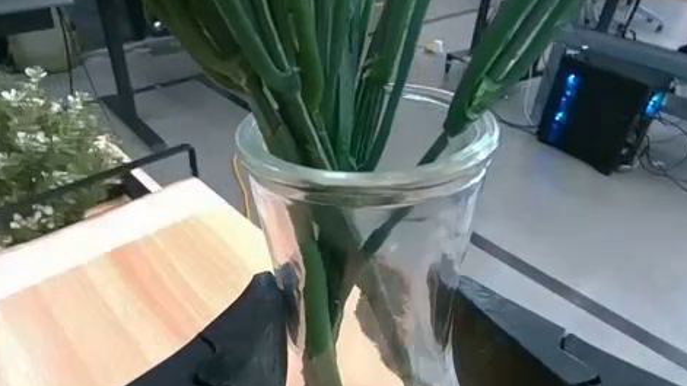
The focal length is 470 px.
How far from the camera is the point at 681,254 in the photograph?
1961mm

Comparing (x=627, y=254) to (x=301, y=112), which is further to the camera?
(x=627, y=254)

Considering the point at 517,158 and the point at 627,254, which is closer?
the point at 627,254

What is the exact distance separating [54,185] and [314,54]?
0.412 metres

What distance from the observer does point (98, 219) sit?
0.366 metres

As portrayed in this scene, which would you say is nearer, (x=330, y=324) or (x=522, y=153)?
(x=330, y=324)

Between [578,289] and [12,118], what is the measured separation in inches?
72.02

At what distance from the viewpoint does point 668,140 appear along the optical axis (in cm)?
270.2

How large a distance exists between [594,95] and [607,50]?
228 mm

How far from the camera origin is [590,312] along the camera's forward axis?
5.452ft

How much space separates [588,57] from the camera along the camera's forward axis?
7.818 feet

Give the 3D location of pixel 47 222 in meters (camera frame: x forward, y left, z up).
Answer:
(0.398, 0.257, -0.025)

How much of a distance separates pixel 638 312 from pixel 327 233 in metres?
1.958

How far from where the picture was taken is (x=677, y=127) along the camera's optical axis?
2794 mm

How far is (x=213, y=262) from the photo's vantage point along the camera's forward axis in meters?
0.335

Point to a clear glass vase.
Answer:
(365, 242)

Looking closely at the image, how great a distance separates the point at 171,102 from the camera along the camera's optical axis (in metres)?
2.768

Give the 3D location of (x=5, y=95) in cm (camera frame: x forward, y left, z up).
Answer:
(40.4, 29.6, 8.5)
